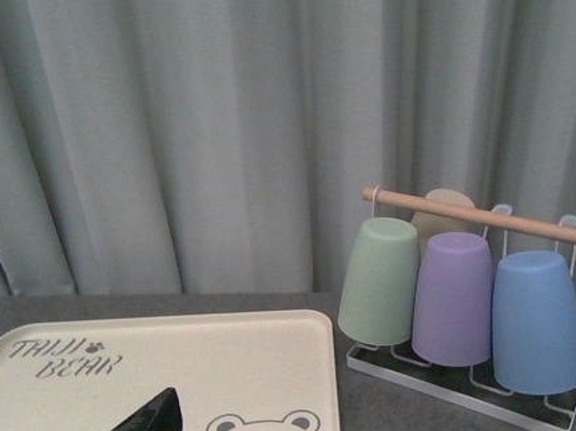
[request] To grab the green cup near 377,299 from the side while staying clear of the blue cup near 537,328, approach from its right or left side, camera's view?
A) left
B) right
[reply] A) left
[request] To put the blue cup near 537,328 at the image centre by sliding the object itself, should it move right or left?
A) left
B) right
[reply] A) left
